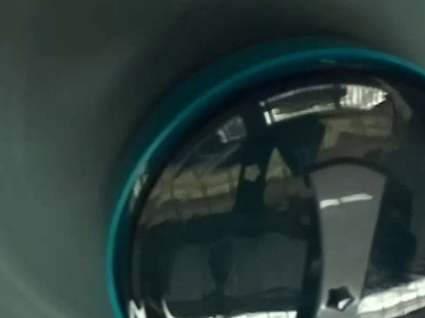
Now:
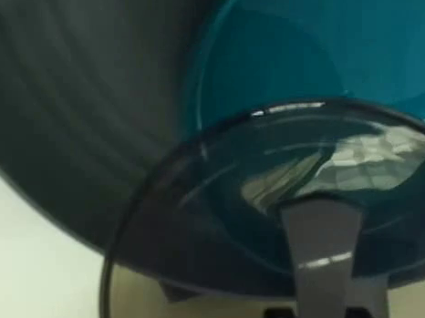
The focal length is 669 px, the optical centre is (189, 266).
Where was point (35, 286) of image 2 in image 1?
out of view
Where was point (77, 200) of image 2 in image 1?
out of view
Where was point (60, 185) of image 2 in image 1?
out of view
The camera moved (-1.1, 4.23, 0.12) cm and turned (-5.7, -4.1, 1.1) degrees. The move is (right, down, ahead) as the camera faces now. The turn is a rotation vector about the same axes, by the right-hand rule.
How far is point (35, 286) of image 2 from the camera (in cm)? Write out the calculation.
In image 1: out of view, so can't triangulate
Depth by eye ≈ 27.8 cm
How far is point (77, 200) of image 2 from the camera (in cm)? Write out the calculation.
In image 1: out of view, so can't triangulate
Depth by eye ≈ 21.6 cm
